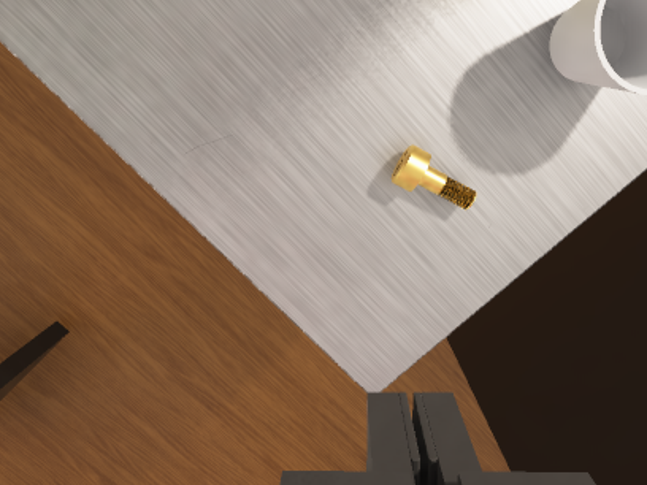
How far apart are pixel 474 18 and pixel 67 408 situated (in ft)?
5.063

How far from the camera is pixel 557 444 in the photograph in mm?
643

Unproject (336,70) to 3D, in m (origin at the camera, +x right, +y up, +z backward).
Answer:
(0.010, 0.122, -0.369)

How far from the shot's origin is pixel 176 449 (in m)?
1.524

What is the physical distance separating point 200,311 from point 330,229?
109.0 cm

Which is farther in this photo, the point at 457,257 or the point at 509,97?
the point at 457,257

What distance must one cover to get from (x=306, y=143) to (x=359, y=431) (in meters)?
1.279

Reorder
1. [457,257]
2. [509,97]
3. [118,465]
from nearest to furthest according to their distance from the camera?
[509,97]
[457,257]
[118,465]

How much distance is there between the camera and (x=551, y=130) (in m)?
0.375

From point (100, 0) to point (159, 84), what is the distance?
0.066 m

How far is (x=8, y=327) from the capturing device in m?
1.440

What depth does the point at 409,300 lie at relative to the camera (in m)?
0.410

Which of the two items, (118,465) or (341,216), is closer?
(341,216)

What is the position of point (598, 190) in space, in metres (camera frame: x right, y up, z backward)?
(0.206, 0.039, -0.385)

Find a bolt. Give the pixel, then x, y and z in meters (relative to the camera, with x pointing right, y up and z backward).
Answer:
(430,178), at (0.075, 0.045, -0.363)

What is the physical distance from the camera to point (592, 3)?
283 mm

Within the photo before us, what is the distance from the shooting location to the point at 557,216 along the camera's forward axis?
390 mm

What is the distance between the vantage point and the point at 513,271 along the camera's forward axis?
15.83 inches
